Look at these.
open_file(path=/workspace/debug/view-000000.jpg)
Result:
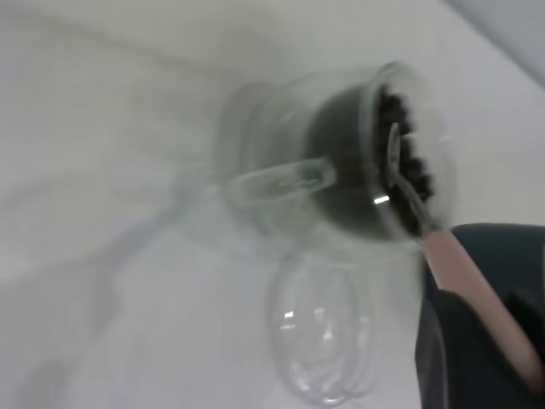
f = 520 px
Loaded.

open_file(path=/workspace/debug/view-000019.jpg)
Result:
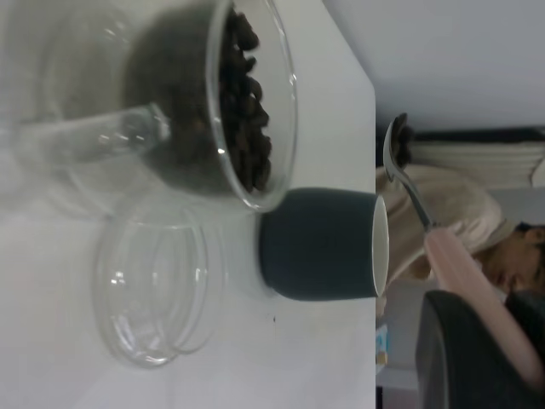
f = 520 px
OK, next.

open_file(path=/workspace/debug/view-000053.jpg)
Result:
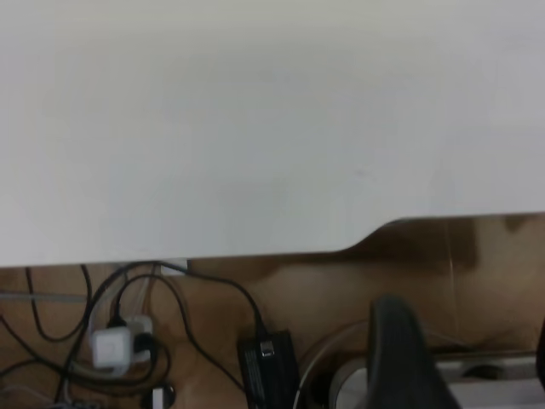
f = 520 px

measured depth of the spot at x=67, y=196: 43.4 centimeters
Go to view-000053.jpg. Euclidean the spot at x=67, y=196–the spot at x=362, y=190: 24.5 centimeters
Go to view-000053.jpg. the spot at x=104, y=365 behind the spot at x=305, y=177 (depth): 68.6 centimeters
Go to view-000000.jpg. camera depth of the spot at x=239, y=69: 27.9 centimeters
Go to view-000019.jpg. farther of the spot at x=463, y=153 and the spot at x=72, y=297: the spot at x=463, y=153
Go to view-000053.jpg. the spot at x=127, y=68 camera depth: 44.5 centimeters
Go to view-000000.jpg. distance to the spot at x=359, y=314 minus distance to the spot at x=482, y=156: -22.3 centimeters
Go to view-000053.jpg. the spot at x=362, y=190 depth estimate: 44.0 centimeters
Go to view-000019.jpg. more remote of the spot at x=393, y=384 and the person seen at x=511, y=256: the spot at x=393, y=384
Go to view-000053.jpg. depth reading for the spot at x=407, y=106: 44.7 centimeters
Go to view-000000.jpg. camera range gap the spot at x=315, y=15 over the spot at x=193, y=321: 10.5 centimeters
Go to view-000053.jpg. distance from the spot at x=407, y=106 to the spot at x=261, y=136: 12.7 centimeters
